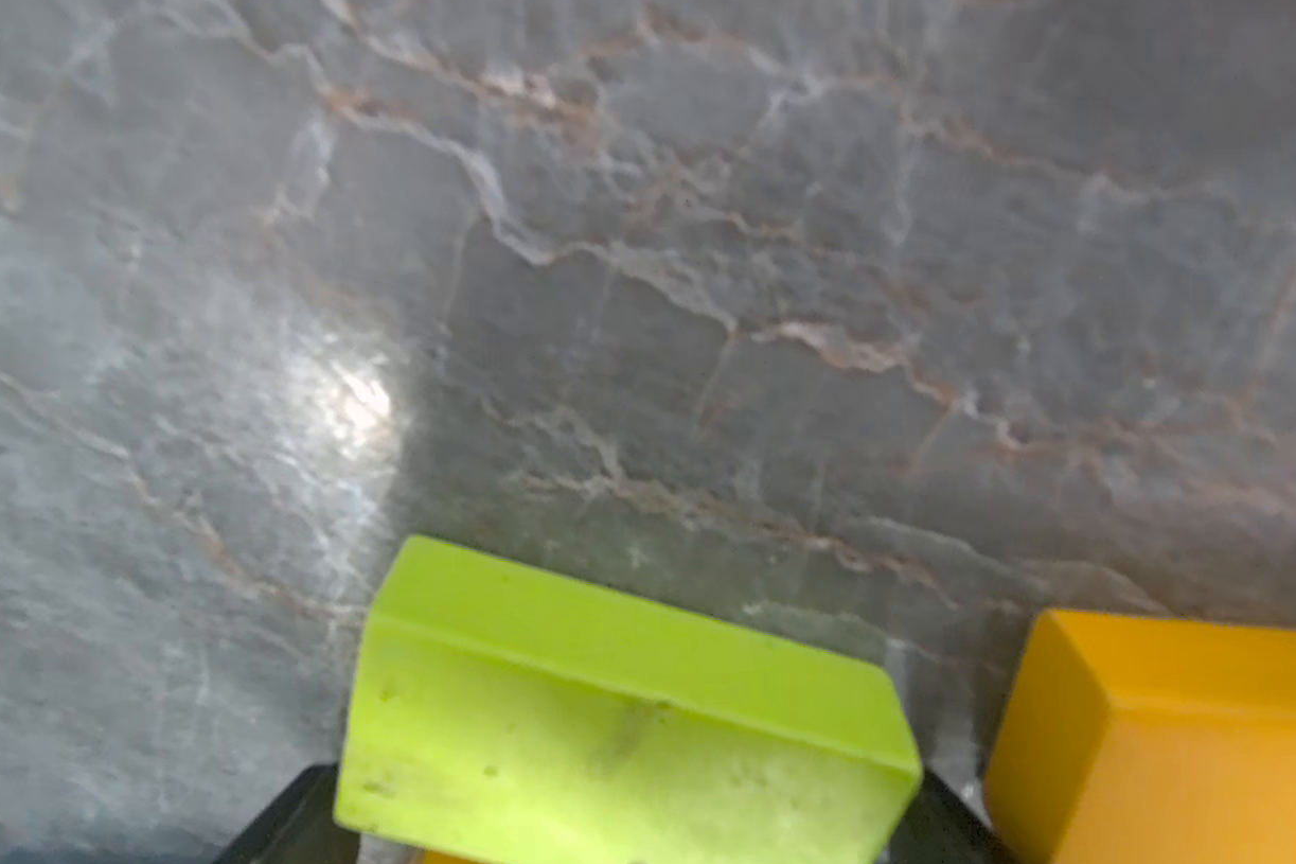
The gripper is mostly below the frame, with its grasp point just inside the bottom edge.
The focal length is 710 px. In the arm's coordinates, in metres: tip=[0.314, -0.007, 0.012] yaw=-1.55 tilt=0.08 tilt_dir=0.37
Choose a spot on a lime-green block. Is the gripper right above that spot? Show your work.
Lime-green block: at (606, 742)
Spot straight below the gripper: (613, 810)
Gap right in the picture ≈ 0.000 m
Gap up in the picture ≈ 0.024 m
Picture right, in the arm's axes = (cos(yaw), sin(yaw)) = (cos(-1.55), sin(-1.55)) = (0.021, -1.000)
Picture up, in the arm's axes = (-sin(yaw), cos(yaw)) = (1.000, 0.021)
Move = gap right × picture right + gap up × picture up = 0.000 × (0.021, -1.000) + 0.024 × (1.000, 0.021) = (0.024, 0.001) m
Target = tip + move = (0.314, -0.007) + (0.024, 0.001) = (0.338, -0.006) m
Distance to move = √(0.024² + 0.001²) = 0.024 m
Lined up (within 0.02 m)? 0.024 ≥ 0.02, so no
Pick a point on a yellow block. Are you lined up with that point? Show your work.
Yellow block: at (1242, 778)
Spot straight below the gripper: (613, 810)
Gap right in the picture ≈ 0.064 m
Gap up in the picture ≈ 0.023 m
Picture right, in the arm's axes = (cos(yaw), sin(yaw)) = (cos(-1.55), sin(-1.55)) = (0.021, -1.000)
Picture up, in the arm's axes = (-sin(yaw), cos(yaw)) = (1.000, 0.021)
Move = gap right × picture right + gap up × picture up = 0.064 × (0.021, -1.000) + 0.023 × (1.000, 0.021) = (0.024, -0.064) m
Target = tip + move = (0.314, -0.007) + (0.024, -0.064) = (0.338, -0.071) m
Distance to move = √(0.024² + (-0.064)²) = 0.068 m
Lined up (within 0.02 m)? 0.068 ≥ 0.02, so no
